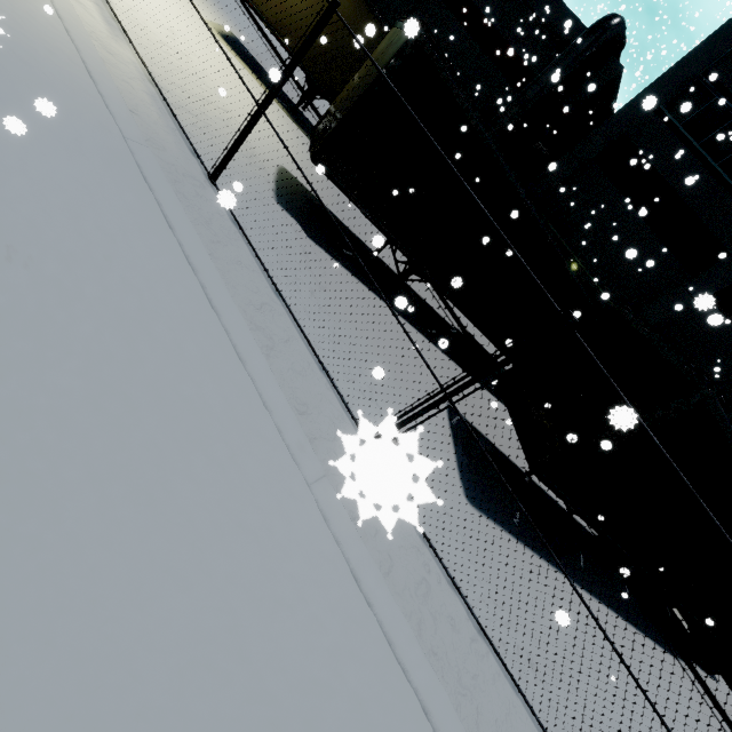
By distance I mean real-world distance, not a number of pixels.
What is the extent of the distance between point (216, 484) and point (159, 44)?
9.60 metres

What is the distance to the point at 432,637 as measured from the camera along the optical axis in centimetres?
416

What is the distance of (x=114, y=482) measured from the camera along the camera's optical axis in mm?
2531

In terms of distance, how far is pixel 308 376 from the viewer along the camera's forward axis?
202 inches

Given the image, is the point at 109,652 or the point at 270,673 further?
the point at 270,673

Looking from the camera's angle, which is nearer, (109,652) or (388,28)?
(109,652)

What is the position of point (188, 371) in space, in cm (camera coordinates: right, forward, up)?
(-169, 349, -5)

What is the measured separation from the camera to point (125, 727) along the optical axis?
194cm

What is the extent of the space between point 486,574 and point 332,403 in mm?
3818

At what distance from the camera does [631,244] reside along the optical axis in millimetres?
16844

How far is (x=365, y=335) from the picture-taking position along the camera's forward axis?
763 centimetres

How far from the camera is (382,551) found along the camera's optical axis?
14.2ft

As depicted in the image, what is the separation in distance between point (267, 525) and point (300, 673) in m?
1.08

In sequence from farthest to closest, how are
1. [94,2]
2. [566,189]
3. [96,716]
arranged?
[566,189] → [94,2] → [96,716]

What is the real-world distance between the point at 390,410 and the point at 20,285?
11.6 ft

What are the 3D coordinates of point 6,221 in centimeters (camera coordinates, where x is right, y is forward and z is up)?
(-293, 298, 118)

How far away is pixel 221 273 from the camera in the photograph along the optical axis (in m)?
4.95

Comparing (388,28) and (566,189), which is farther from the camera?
(566,189)

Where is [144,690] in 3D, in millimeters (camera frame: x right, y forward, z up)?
(-1255, 2076, -1839)

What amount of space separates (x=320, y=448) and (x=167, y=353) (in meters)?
2.03

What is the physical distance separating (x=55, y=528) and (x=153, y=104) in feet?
22.5

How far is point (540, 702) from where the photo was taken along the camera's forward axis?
15.2ft

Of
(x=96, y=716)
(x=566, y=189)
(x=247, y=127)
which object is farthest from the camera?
(x=566, y=189)
